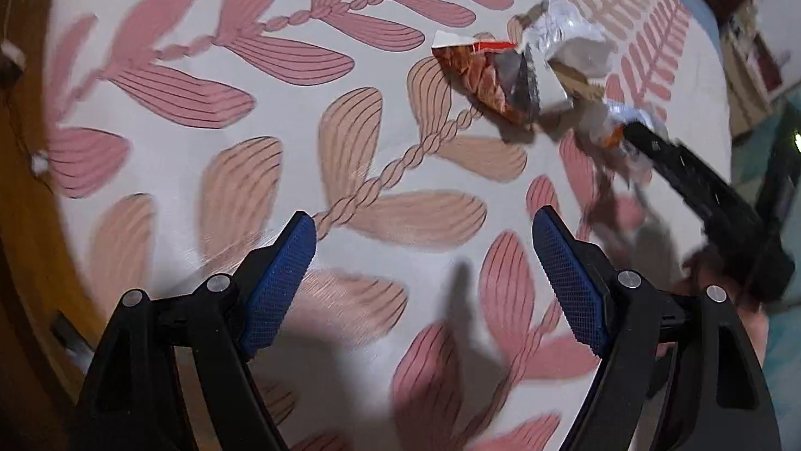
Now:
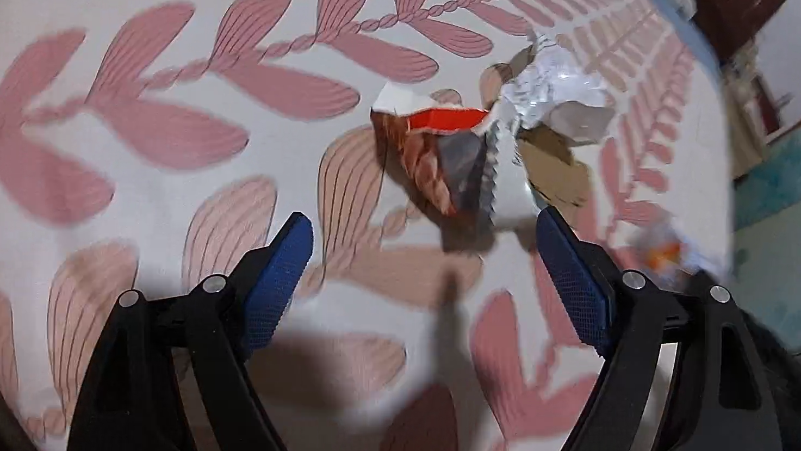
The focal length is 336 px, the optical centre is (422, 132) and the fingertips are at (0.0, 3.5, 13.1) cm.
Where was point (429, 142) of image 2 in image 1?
[489, 58]
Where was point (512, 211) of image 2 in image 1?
[554, 102]
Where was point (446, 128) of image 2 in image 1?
[498, 48]
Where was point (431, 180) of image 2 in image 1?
[492, 87]
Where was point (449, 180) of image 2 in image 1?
[504, 86]
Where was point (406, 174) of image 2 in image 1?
[468, 89]
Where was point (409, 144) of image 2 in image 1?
[473, 64]
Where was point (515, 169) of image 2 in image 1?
[549, 74]
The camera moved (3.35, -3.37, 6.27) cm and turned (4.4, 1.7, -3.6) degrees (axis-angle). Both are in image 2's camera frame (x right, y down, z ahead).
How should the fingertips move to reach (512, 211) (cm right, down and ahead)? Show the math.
Match in image 1: (554, 102)
Lens distortion: too large to triangulate
Depth by eye ≈ 14.3 cm
Right of the camera ≈ 4.0 cm
Down from the camera ≈ 3.5 cm
From the fingertips = (right, down, depth) - fingertips = (4.0, 3.5, 14.3) - (0.0, 3.5, 13.1) = (4.0, 0.0, 1.2) cm
If I closed now, would that point be between the fingertips? maybe
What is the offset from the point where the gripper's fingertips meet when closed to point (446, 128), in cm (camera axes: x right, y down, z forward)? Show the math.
Match in image 1: (498, 48)
Lens distortion: too large to triangulate
Depth by eye ≈ 15.7 cm
Right of the camera = (x - centre x) * depth / focal length = (446 - 422) * 15.7 / 336 = 1.1 cm
Down from the camera = (y - centre y) * depth / focal length = (128 - 132) * 15.7 / 336 = -0.2 cm
From the fingertips = (right, down, depth) - fingertips = (1.1, -0.2, 15.7) - (0.0, 3.5, 13.1) = (1.1, -3.7, 2.6) cm
If I closed now, would that point be between the fingertips? no
